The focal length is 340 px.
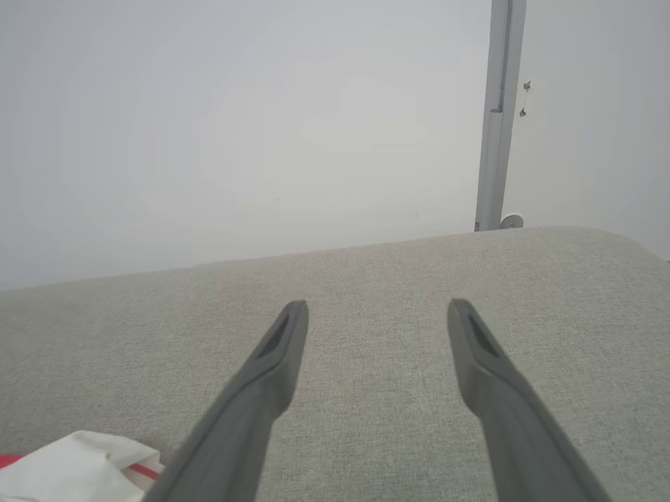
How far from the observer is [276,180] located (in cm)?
53.1

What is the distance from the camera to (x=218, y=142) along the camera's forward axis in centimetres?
49.9

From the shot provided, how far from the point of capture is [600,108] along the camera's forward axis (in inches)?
19.53

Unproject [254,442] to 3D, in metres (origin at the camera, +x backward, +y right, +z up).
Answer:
(-0.071, -0.016, -0.039)

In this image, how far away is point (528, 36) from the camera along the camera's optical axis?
1.469ft

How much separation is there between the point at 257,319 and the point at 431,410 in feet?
0.566

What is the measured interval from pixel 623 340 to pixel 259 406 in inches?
11.75

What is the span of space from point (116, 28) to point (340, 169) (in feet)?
1.054

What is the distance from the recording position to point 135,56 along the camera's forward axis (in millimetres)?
441

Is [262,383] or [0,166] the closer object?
[262,383]

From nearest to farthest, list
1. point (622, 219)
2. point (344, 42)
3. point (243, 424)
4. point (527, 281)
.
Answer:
point (243, 424)
point (527, 281)
point (344, 42)
point (622, 219)

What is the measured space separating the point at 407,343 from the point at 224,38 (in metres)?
0.415

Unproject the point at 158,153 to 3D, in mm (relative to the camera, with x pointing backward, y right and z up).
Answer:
(-508, -248, 138)

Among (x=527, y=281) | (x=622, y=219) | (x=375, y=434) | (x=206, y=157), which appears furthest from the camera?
(x=622, y=219)

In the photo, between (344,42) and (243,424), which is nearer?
(243,424)

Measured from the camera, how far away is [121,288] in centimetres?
41.3

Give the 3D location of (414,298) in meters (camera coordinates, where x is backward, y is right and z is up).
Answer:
(-0.315, 0.074, -0.044)

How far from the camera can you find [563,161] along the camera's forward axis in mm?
548

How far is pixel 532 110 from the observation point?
505mm

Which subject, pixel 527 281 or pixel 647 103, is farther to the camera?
pixel 647 103

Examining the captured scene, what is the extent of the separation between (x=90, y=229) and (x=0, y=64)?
24.3 centimetres

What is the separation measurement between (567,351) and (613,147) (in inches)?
18.97

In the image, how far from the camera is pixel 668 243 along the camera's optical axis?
2.077 ft
